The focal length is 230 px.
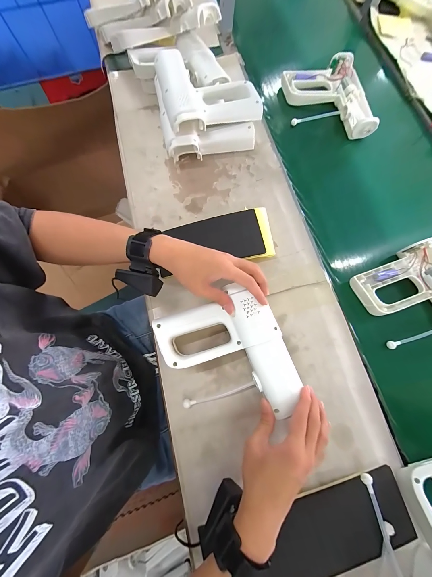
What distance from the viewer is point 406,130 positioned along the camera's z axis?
0.61m

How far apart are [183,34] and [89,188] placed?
909 millimetres

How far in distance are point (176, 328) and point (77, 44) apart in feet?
4.07

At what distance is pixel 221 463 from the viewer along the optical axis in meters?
0.35

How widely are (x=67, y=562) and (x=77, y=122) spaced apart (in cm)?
120.7

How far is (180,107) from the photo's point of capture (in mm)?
421

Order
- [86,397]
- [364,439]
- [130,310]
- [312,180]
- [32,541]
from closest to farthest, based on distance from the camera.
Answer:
[32,541] < [86,397] < [364,439] < [130,310] < [312,180]

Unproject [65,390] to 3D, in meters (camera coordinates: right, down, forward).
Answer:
(-0.184, 0.125, 0.278)

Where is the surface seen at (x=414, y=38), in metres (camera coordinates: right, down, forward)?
(0.557, -0.703, 0.638)

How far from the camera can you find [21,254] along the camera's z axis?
30.1 centimetres

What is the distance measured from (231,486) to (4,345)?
1.096 ft

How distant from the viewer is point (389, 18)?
0.66m

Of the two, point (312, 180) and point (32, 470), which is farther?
point (312, 180)

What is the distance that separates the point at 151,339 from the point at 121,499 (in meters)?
0.28

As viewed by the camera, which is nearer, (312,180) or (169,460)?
(169,460)

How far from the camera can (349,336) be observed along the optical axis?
0.41 metres

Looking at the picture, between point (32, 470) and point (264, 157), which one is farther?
point (264, 157)

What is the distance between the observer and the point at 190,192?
19.08 inches

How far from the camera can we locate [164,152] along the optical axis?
1.706 feet

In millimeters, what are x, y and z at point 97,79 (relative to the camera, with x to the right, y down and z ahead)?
(-516, -910, 990)

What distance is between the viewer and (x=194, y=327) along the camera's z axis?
0.35 m

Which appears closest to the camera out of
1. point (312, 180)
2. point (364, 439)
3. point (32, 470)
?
point (32, 470)

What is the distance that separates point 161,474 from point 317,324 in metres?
0.43
